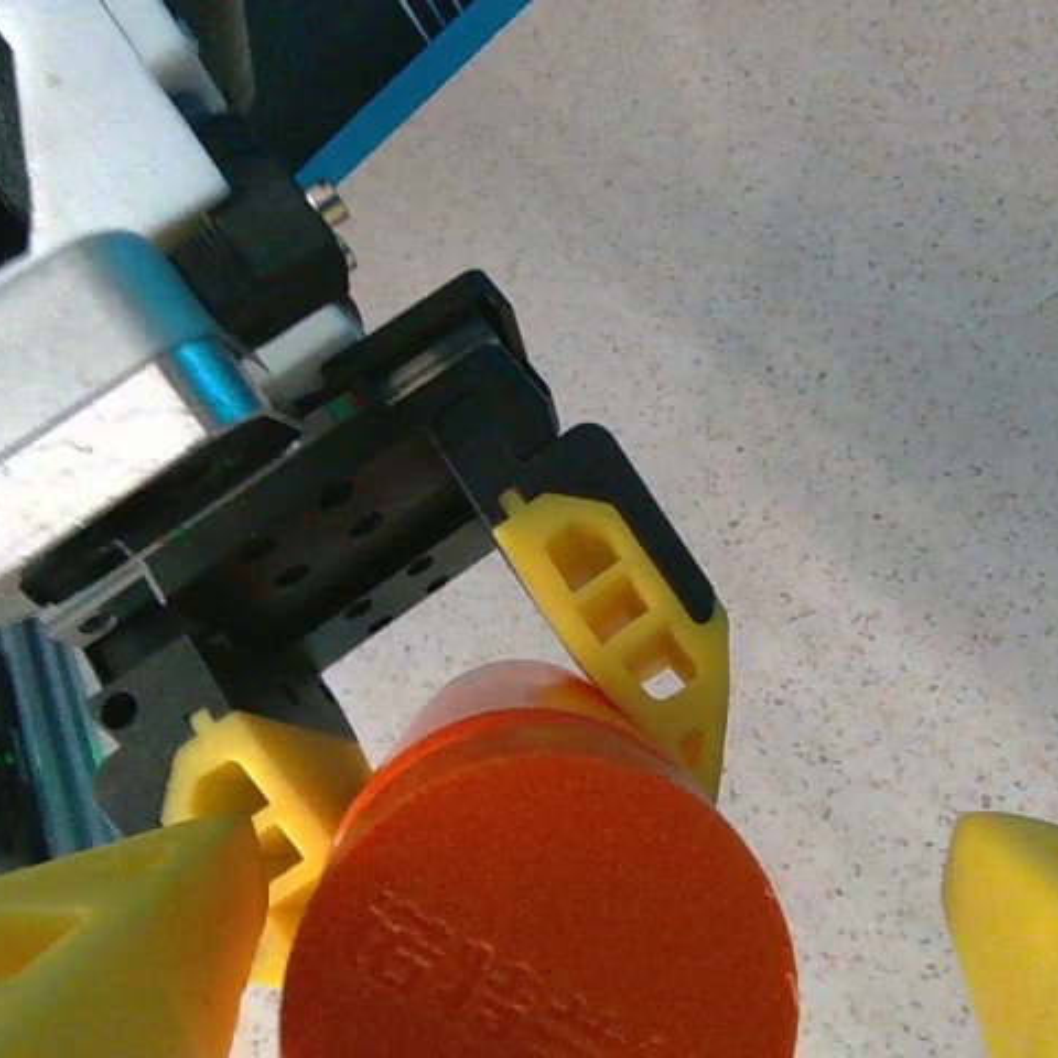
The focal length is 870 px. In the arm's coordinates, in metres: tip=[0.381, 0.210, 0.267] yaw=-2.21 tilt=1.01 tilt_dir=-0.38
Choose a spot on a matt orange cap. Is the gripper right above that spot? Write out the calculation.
Matt orange cap: at (545, 913)
Where the gripper would land: (602, 858)
Offset right in the picture ~ 0.000 m
Offset up in the picture ~ -0.006 m
Picture right, in the arm's axes = (cos(yaw), sin(yaw)) = (cos(-2.21), sin(-2.21)) = (-0.597, -0.803)
Picture up, in the arm's axes = (-sin(yaw), cos(yaw)) = (0.803, -0.597)
Move = offset right * picture right + offset up * picture up = 0.000 * (-0.597, -0.803) + (-0.006) * (0.803, -0.597) = (-0.005, 0.004) m
Target = tip + move = (0.381, 0.210) + (-0.005, 0.004) = (0.376, 0.214) m
Length of the move = sqrt((-0.005)**2 + 0.004**2) = 0.006 m
Lined up (within 0.02 m)? 0.006 < 0.02, so yes
